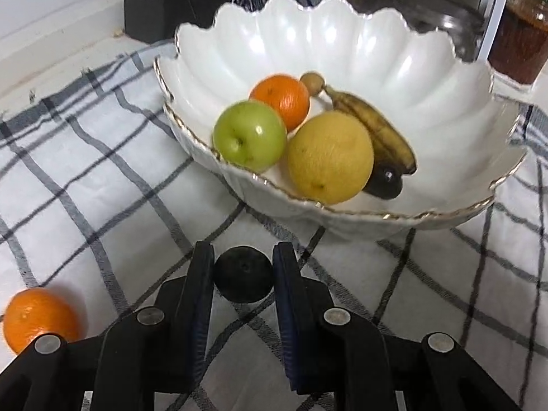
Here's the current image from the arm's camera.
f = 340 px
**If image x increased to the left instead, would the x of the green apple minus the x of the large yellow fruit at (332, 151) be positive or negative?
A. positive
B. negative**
A

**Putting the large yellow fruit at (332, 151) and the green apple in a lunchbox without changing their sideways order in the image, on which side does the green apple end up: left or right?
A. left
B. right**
A

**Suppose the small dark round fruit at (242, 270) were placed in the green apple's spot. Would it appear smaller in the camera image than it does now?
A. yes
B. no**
A

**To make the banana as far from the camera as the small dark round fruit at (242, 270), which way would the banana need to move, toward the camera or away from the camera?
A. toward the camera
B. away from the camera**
A

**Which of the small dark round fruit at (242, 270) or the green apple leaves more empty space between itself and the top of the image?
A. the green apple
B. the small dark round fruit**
B

